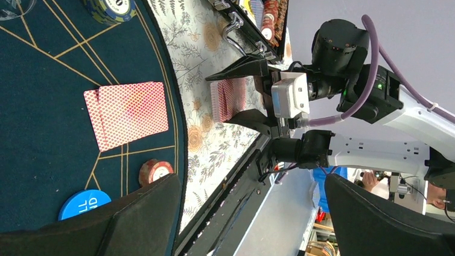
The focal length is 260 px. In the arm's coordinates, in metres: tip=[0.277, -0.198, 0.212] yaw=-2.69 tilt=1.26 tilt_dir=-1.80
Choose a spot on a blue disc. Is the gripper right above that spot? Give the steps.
Blue disc: pixel (89, 198)
Going straight down, the gripper lands at: (66, 157)
Gap right in the image ≈ 0.017 m
Gap up in the image ≈ -0.042 m
Image right, in the arm's axes = (cos(yaw), sin(yaw)) = (cos(-2.69), sin(-2.69)) = (-0.900, -0.436)
Image up, in the arm's axes = (-sin(yaw), cos(yaw)) = (0.436, -0.900)
Move = gap right × image right + gap up × image up = 0.017 × (-0.900, -0.436) + (-0.042) × (0.436, -0.900) = (-0.034, 0.030) m
New position = tip + move = (0.277, -0.198) + (-0.034, 0.030) = (0.243, -0.168) m
Length of the move = √((-0.034)² + 0.030²) = 0.045 m
Lined up (within 0.02 m)? 0.045 ≥ 0.02, so no
